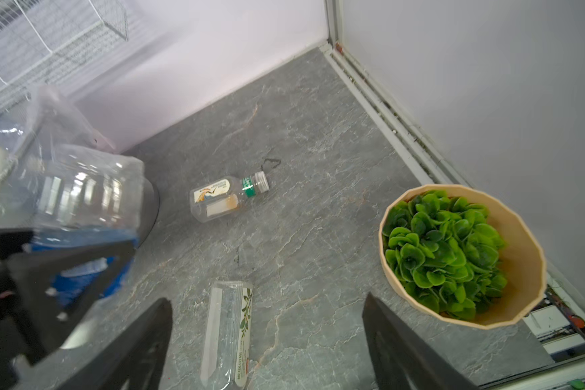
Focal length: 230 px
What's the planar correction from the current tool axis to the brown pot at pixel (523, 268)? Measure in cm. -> right: 24.9 / down: 8.0
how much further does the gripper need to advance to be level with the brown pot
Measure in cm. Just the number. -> 9.5
